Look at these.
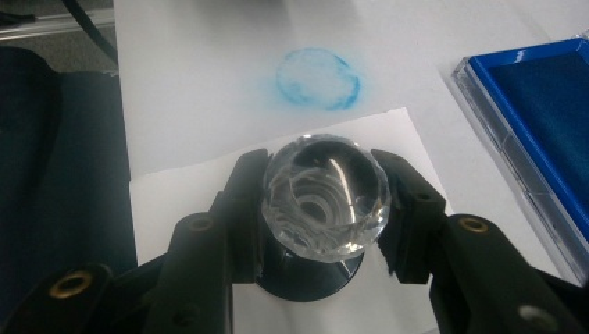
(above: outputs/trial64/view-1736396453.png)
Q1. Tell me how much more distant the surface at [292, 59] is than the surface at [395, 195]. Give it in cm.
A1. around 9.5 cm

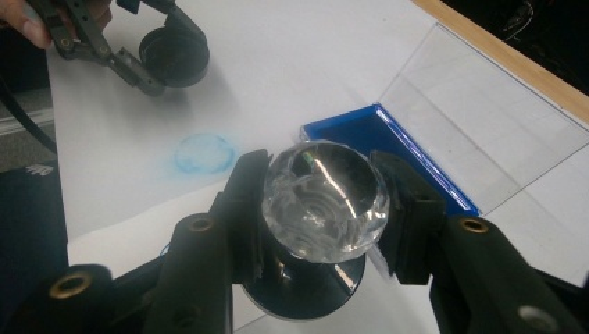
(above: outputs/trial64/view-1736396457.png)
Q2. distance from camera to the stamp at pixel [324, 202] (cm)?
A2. around 8.3 cm

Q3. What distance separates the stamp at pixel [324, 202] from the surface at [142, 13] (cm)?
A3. around 40.2 cm

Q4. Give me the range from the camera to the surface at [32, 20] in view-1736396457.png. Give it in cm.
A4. around 20.3 cm

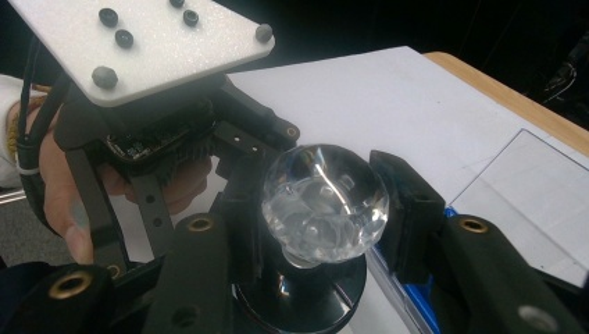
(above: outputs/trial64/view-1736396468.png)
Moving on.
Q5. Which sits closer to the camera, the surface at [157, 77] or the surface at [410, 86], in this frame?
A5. the surface at [157, 77]

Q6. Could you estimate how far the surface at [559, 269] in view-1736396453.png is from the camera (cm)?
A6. around 14.1 cm

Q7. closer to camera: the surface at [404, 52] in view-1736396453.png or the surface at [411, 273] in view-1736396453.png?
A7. the surface at [411, 273] in view-1736396453.png

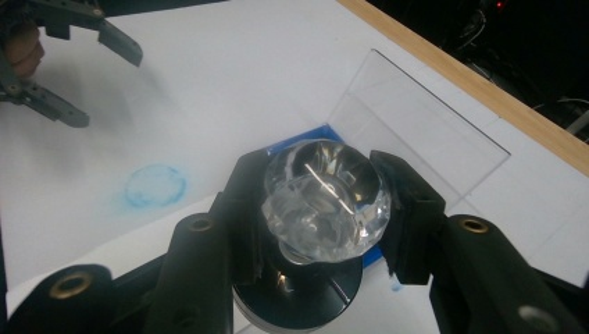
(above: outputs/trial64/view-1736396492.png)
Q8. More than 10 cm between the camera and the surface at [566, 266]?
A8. yes

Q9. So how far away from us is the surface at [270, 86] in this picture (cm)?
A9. around 35.7 cm

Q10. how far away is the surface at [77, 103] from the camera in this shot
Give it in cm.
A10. around 30.3 cm

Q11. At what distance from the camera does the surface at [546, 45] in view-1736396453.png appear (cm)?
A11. around 18.2 cm

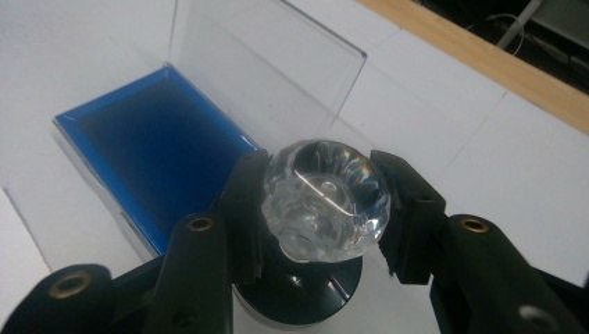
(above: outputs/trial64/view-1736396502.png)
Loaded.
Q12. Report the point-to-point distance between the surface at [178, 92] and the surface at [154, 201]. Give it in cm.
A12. around 8.6 cm

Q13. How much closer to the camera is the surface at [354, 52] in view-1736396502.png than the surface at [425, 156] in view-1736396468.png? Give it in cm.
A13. 19.2 cm

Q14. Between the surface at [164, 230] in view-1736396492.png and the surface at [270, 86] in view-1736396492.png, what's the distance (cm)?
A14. around 20.4 cm

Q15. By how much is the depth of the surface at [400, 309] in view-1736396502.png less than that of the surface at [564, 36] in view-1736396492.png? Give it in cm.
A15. 120.3 cm

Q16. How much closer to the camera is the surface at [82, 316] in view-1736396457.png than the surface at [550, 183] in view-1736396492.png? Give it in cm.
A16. 26.2 cm

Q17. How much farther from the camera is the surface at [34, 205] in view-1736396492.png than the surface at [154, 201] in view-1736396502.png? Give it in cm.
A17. 6.3 cm

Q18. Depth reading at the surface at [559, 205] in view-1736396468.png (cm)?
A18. around 29.1 cm

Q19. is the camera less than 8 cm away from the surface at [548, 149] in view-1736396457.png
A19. no

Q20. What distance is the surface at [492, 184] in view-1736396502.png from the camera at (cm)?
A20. around 22.0 cm

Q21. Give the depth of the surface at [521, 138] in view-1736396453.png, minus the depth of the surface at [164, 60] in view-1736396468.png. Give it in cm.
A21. 6.9 cm

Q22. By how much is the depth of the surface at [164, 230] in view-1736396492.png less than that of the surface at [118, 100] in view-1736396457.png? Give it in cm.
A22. 5.0 cm

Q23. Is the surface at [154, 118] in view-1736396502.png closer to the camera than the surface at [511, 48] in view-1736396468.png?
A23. yes

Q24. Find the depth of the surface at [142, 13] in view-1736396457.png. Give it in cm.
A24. around 37.1 cm

